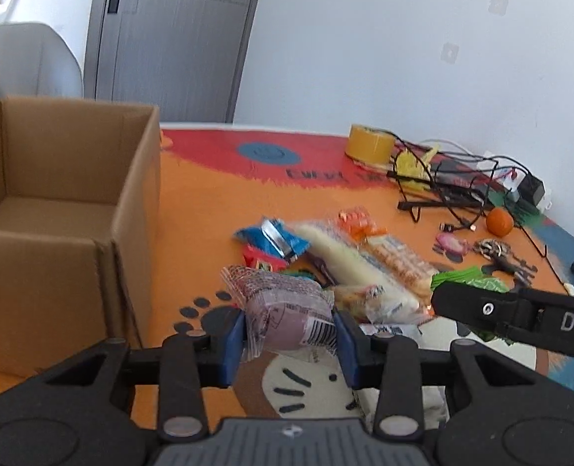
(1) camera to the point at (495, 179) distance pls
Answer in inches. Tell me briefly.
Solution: The camera sees the point at (495, 179) at a depth of 27.4 inches.
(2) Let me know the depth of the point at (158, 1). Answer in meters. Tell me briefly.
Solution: The camera sees the point at (158, 1) at a depth of 1.495 meters.
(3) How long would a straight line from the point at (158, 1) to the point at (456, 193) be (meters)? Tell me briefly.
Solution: The straight-line distance between the point at (158, 1) and the point at (456, 193) is 1.704 meters.
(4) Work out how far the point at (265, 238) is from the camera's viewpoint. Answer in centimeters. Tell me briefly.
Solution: The z-distance from the camera to the point at (265, 238) is 28.8 centimeters.
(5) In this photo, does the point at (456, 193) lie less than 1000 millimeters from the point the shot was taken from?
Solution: Yes
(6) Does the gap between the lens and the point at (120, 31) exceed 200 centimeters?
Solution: No
